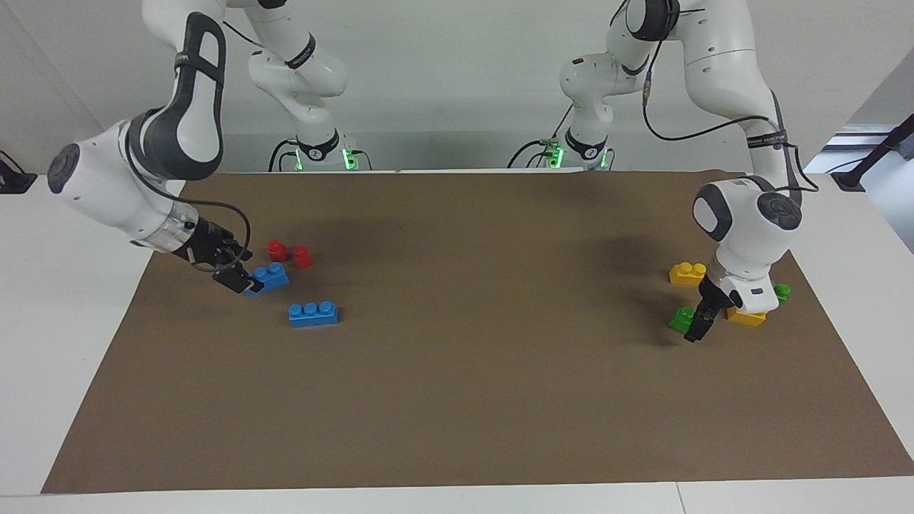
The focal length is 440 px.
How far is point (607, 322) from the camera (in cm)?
97.5
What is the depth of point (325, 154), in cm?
129.9
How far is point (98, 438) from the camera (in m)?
0.813
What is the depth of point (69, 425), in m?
0.825
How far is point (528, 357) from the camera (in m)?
0.924
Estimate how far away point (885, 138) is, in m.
1.181
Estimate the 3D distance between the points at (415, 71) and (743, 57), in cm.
120.0
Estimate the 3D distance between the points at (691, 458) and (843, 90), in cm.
188.9
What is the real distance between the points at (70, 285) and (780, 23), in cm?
231.8
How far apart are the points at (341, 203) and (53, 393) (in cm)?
70.6
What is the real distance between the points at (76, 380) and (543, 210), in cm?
109.7
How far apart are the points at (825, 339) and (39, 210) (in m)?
1.909
